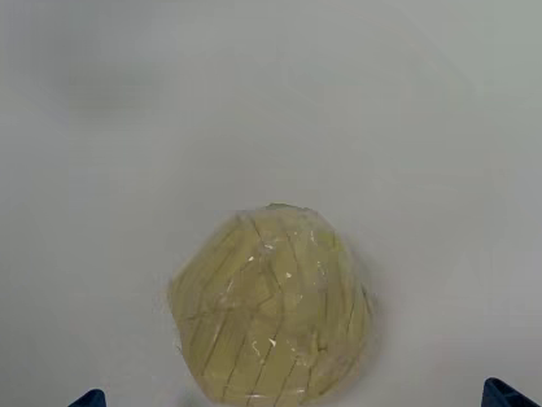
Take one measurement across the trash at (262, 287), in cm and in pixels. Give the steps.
Real size ~ 6.4 cm
Opposite edges: (233, 217), (310, 404)
Size in the image = sqrt((310 - 233)**2 + (404 - 217)**2) = 202 px
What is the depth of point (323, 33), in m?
0.24
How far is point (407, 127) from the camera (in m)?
0.23
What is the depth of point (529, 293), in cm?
20.8
